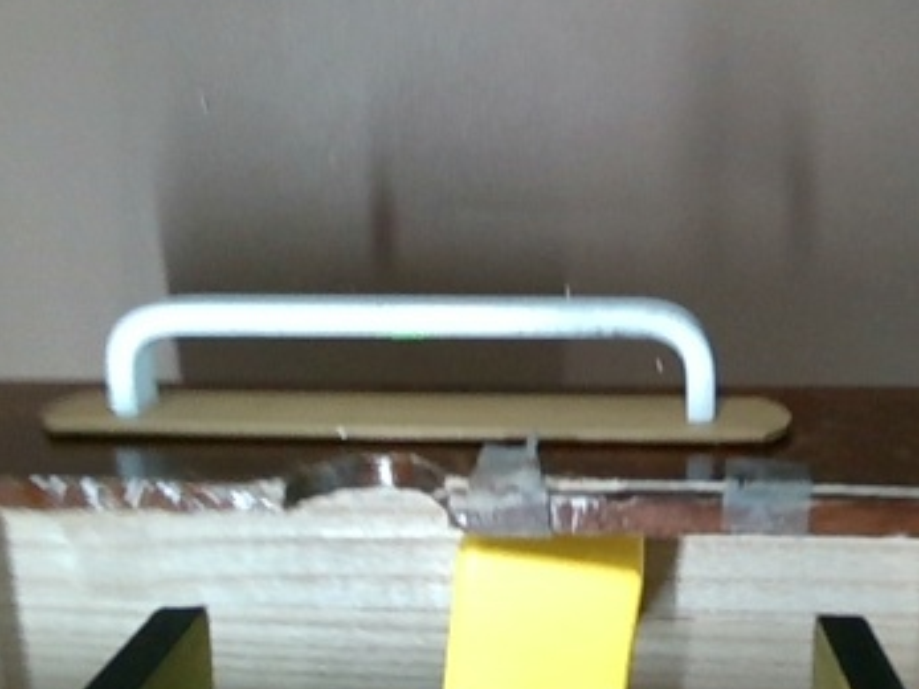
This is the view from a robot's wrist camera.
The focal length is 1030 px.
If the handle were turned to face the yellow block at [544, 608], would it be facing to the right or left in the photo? Right
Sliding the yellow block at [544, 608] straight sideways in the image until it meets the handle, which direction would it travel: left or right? Left
